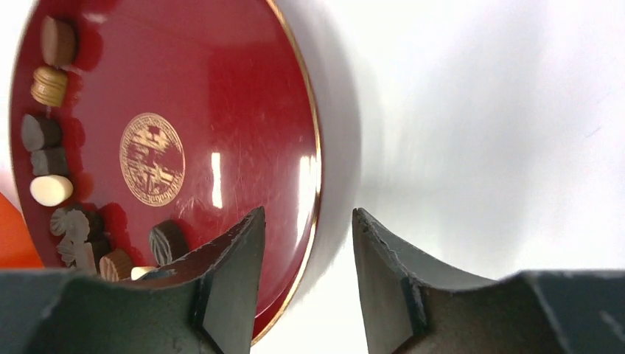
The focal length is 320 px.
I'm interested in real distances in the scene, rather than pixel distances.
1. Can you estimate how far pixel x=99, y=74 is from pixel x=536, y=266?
32.0 centimeters
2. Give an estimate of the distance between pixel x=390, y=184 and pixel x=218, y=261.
11.2 centimeters
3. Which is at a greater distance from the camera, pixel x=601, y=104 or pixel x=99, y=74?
pixel x=99, y=74
